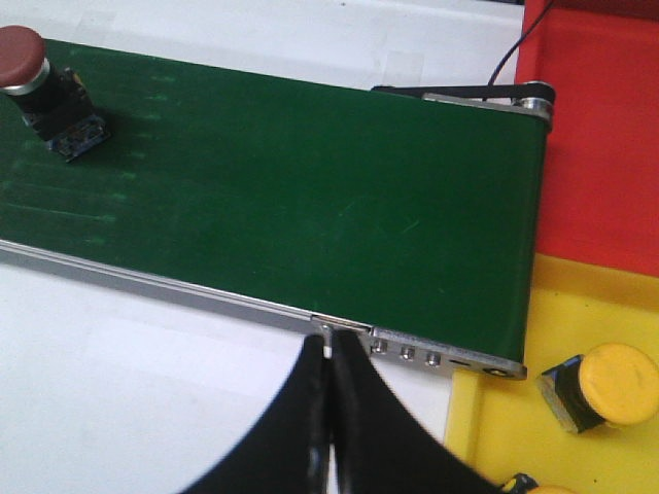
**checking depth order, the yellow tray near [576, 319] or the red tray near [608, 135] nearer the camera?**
the yellow tray

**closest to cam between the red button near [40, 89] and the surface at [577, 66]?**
the red button near [40, 89]

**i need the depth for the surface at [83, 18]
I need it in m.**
0.460 m

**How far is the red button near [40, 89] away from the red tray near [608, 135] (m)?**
0.376 m

